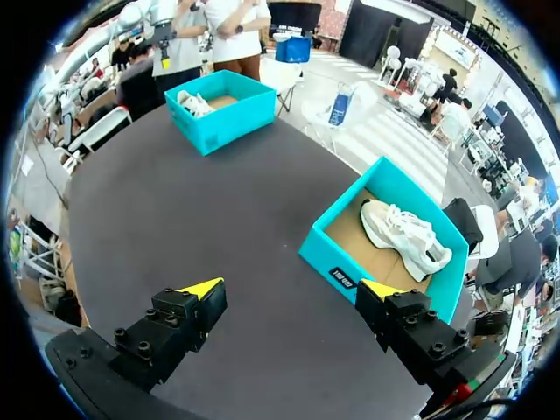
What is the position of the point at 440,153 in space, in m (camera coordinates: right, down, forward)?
(2.722, -1.133, 2.427)

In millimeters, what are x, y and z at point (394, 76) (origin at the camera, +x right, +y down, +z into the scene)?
(3075, -4188, 3729)

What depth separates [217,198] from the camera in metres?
0.452

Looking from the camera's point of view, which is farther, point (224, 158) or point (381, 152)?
point (381, 152)

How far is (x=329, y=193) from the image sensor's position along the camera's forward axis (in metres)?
0.509

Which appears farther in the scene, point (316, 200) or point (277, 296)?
point (316, 200)

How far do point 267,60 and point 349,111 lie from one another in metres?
1.161

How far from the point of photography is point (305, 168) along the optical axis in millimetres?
543

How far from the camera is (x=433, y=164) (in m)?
2.153

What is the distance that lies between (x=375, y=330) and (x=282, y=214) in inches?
15.29

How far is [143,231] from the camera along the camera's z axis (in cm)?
37.1

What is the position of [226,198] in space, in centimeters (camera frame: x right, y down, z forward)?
(-17.1, -4.4, 45.5)

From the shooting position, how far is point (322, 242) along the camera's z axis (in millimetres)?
299

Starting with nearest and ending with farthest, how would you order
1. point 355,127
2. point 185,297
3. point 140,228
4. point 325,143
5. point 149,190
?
point 185,297
point 140,228
point 149,190
point 325,143
point 355,127

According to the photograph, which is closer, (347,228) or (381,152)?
(347,228)

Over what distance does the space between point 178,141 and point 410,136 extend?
3227 millimetres

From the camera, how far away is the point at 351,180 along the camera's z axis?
548mm

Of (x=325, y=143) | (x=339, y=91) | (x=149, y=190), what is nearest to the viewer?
(x=149, y=190)

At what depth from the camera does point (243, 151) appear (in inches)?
21.35

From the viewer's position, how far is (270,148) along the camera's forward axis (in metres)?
0.565

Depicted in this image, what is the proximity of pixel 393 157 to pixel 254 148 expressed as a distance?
79.71 inches

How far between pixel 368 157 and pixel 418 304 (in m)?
2.052

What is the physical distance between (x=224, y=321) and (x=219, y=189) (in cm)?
33.0
